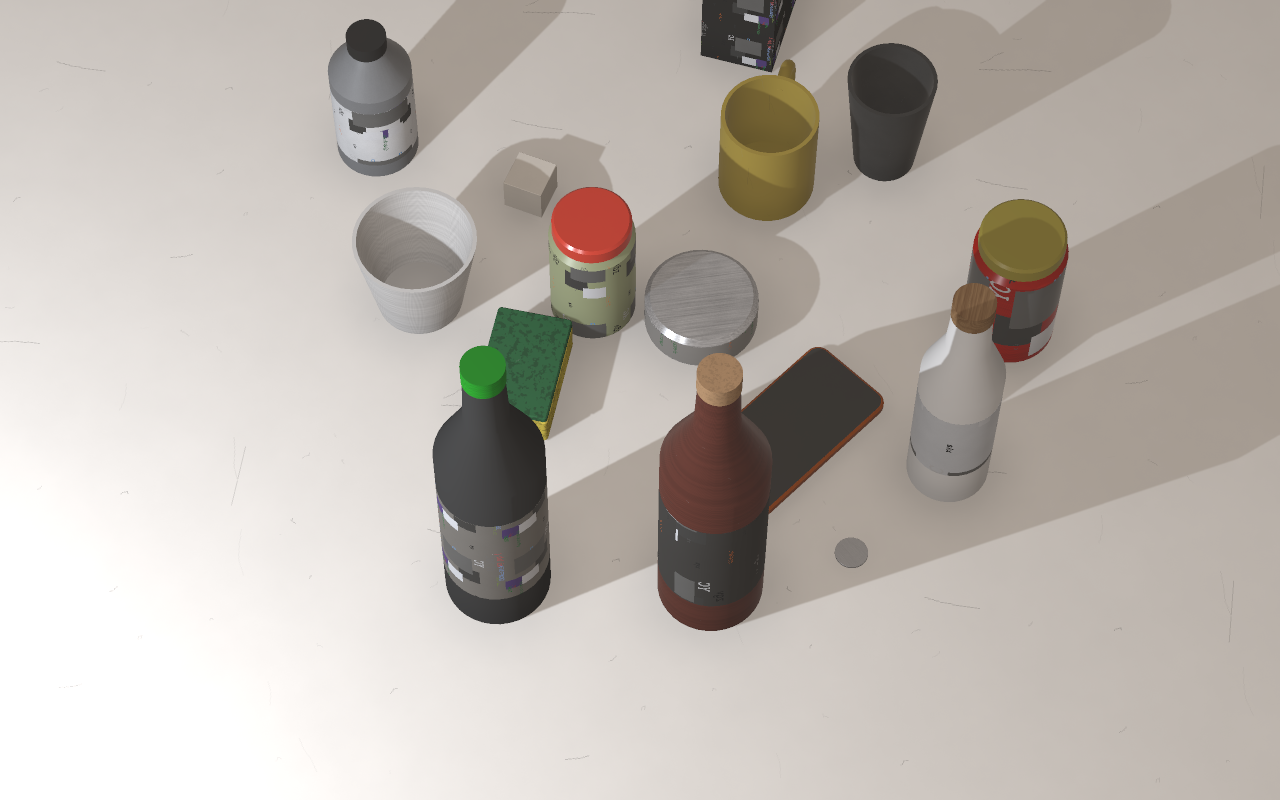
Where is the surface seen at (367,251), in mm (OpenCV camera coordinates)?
(-202, -110, 2522)

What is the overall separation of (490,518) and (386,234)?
13.18 inches

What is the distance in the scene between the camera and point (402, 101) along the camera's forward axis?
8.368ft

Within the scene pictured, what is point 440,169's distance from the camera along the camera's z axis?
262.1 centimetres

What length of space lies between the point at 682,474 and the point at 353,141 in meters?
0.475

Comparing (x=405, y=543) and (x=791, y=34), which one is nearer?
(x=405, y=543)

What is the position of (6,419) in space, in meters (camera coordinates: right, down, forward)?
(-0.468, 0.014, 2.510)

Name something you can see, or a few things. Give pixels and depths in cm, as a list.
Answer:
- cup (416, 256): 256.9 cm

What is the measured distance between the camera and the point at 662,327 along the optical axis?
251.2 centimetres

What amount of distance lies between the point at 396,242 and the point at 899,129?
386 millimetres

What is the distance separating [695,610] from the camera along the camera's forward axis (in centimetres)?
240.1

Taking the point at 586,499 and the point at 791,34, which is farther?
the point at 791,34

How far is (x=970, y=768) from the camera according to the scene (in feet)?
7.788

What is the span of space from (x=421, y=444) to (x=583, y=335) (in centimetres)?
14.8

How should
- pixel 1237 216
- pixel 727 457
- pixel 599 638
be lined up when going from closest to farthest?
pixel 727 457, pixel 599 638, pixel 1237 216

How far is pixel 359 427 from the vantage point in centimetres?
250.8

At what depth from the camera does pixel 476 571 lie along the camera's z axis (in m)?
2.360

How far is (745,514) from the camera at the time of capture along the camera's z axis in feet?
7.492
